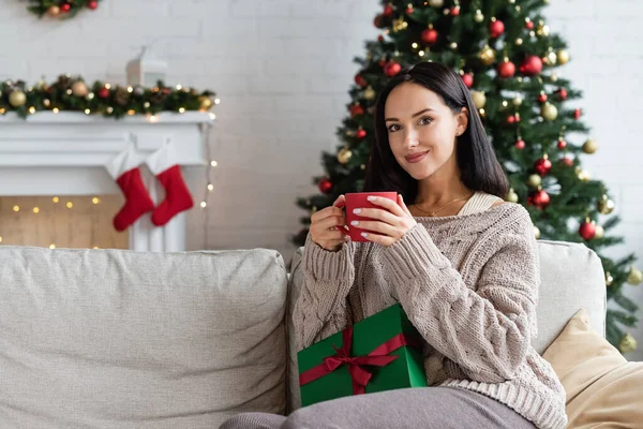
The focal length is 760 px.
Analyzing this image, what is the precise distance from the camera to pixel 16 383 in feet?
5.66

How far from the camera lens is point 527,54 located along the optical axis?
2812 millimetres

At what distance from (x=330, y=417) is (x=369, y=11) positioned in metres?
2.71

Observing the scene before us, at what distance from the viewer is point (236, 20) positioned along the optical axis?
11.9 feet

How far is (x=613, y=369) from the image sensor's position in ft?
5.37

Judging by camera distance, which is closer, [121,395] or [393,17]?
[121,395]

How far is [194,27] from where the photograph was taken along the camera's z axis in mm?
3623

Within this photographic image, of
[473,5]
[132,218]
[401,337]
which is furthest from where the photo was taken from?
[132,218]

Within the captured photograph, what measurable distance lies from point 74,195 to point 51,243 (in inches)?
11.6

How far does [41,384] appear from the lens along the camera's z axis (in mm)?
1723

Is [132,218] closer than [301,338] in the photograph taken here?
No

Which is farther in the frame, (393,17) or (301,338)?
(393,17)

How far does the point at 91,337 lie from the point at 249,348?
36 centimetres

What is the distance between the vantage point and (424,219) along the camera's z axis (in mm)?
1718

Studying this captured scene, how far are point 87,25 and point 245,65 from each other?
769 millimetres

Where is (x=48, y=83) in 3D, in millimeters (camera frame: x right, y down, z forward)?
(-1283, -618, 3594)

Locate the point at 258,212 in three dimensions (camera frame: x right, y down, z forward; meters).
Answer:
(-0.30, -0.01, 3.71)

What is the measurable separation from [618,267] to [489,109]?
2.85 ft

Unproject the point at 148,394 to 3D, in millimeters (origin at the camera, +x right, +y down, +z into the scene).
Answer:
(-392, 406, 1729)

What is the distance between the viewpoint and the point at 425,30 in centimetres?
281

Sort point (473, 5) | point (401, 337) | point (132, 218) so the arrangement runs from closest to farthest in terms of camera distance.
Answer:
point (401, 337), point (473, 5), point (132, 218)

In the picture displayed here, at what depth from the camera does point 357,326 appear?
61.7 inches

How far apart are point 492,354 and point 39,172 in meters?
2.45
